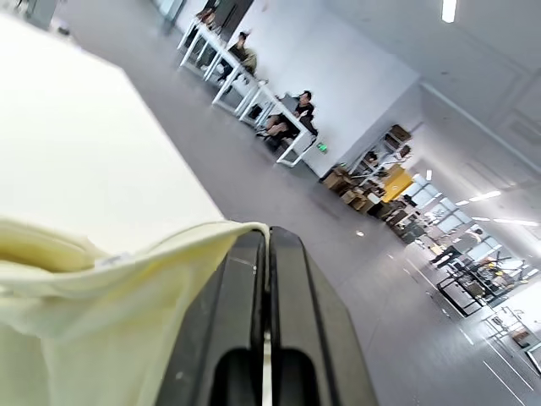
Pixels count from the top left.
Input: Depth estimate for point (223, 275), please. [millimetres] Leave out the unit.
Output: 69
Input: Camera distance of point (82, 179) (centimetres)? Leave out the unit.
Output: 37.5
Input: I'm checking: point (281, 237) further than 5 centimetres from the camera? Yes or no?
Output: Yes.
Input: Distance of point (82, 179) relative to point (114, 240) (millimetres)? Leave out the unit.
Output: 118
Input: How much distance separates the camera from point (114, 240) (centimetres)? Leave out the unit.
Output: 33.5
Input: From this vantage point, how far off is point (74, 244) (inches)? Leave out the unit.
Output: 9.4
